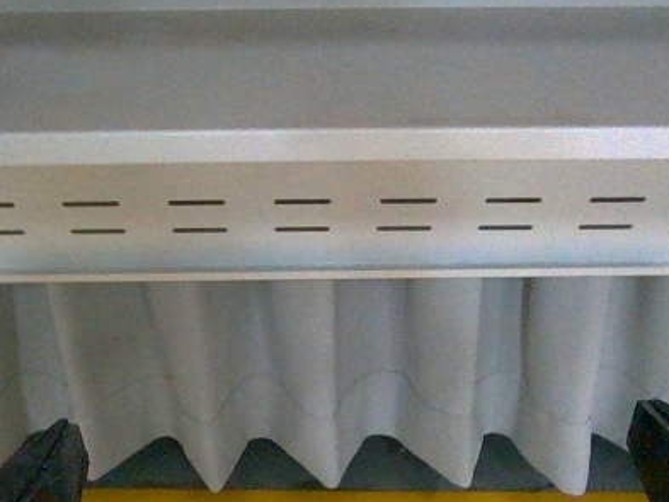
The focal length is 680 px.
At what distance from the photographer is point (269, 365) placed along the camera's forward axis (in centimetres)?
76.3

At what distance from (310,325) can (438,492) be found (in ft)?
0.904

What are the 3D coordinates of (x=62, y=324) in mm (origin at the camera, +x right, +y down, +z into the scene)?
(-278, 75, 669)

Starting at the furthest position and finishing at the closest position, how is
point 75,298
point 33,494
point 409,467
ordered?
point 409,467 → point 75,298 → point 33,494

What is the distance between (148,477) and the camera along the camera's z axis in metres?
0.792

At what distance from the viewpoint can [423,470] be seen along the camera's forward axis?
32.06 inches

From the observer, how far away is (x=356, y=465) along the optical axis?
80.9cm

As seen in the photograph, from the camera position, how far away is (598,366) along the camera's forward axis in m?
0.766

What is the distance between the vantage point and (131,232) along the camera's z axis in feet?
1.673

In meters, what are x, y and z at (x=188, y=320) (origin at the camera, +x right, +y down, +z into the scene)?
(-0.152, 0.072, 0.691)

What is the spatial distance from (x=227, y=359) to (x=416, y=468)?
0.270 m

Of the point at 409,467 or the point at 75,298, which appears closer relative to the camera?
the point at 75,298

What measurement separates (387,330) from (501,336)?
13.0cm

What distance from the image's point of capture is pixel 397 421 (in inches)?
29.79

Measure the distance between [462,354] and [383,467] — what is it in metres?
0.191

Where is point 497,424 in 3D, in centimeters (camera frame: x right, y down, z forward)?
(18.2, 19.5, 77.0)

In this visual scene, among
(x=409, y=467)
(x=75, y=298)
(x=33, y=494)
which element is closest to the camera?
(x=33, y=494)

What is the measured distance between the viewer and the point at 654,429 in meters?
0.098

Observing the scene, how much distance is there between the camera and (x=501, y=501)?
0.799 m

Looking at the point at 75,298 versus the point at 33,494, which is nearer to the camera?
the point at 33,494

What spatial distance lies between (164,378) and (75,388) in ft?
0.326

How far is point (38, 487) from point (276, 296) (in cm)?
61.3
